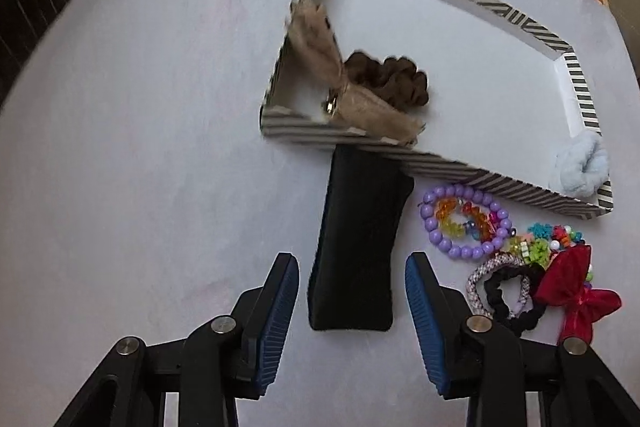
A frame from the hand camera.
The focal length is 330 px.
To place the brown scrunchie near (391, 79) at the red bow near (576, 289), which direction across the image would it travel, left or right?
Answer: right
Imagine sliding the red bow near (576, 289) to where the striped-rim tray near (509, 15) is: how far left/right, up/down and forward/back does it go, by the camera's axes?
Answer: left 0.4 cm, up 28.1 cm, forward 10.4 cm
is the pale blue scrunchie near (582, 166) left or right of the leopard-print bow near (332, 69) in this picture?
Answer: right
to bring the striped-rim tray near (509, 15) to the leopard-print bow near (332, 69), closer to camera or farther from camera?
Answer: closer
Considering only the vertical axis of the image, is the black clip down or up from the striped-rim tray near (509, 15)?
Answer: down
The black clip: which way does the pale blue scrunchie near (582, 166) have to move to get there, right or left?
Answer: left
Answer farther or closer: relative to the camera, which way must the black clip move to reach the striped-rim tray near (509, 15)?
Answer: farther
